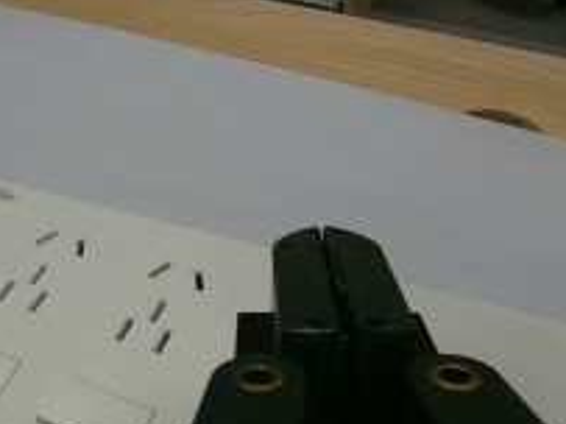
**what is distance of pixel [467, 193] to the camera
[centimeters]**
From where the picture was taken, pixel [467, 193] is about 24.2 centimeters away.

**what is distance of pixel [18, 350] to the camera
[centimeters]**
From where the picture was taken, pixel [18, 350] is about 17.1 centimeters away.

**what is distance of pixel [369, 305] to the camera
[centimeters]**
From where the picture was taken, pixel [369, 305] is about 8.0 centimeters away.

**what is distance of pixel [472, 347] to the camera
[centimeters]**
From where the picture was taken, pixel [472, 347] is about 16.6 centimeters away.

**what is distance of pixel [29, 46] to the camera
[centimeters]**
From where the picture was taken, pixel [29, 46] is about 34.1 centimeters away.

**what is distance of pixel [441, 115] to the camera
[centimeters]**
From where the picture was taken, pixel [441, 115] is about 27.8 centimeters away.

